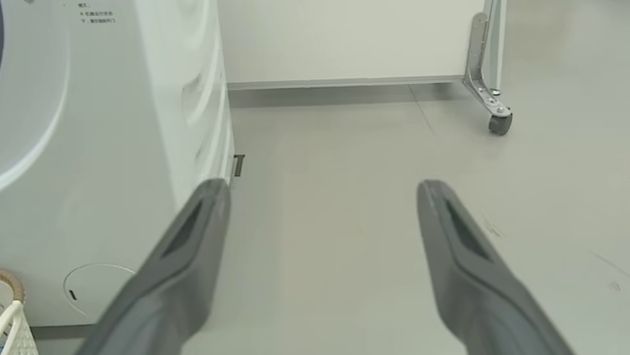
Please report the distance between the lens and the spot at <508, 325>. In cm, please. Roughly 8 cm from the viewpoint.
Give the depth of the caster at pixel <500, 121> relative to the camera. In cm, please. 105 cm or so.
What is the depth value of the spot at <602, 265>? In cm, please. Estimated at 73 cm.
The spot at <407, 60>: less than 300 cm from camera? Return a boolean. True
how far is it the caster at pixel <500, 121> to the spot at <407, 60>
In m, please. I'd say 0.26 m.
